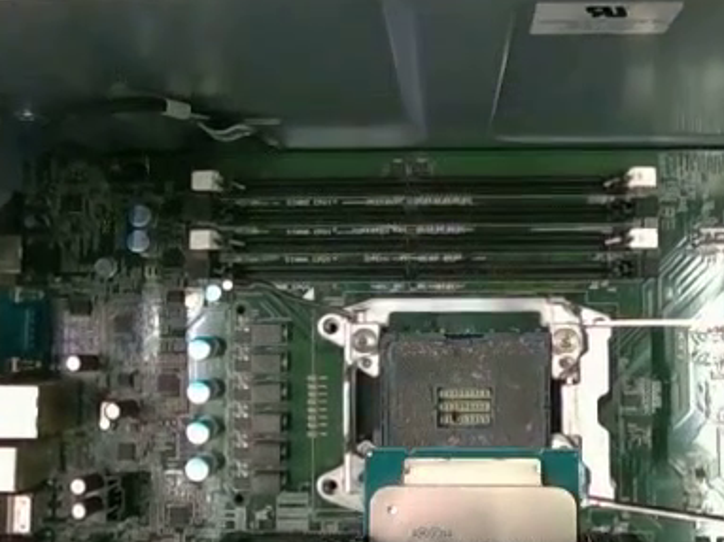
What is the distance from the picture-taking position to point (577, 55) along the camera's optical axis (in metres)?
0.18

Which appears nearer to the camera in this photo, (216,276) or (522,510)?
(522,510)

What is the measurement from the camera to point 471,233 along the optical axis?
0.860 feet

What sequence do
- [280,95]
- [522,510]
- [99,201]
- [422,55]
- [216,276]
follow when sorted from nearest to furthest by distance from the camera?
[522,510], [422,55], [280,95], [216,276], [99,201]

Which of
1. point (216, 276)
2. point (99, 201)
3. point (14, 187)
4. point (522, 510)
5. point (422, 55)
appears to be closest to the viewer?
point (522, 510)

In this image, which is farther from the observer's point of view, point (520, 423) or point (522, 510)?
point (520, 423)

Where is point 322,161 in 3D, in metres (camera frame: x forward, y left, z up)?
(0.271, 0.014, 0.039)

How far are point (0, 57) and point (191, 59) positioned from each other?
43 millimetres

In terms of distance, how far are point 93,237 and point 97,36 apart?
0.12 m

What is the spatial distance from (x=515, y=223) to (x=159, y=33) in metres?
0.14

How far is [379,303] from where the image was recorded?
26.5 cm

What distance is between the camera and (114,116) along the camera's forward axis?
0.23 m

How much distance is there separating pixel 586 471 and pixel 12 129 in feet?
0.69

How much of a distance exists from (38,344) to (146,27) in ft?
0.49

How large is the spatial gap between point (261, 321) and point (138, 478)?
2.76 inches

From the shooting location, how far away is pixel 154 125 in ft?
0.81

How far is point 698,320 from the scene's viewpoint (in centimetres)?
25.3

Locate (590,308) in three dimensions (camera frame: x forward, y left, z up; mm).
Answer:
(257, -80, -13)

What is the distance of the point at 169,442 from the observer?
0.27 metres

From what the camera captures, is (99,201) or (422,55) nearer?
(422,55)

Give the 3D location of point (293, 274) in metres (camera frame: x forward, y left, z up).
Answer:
(0.269, 0.024, -0.001)

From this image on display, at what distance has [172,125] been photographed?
9.78 inches

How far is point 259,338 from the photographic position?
0.26 meters
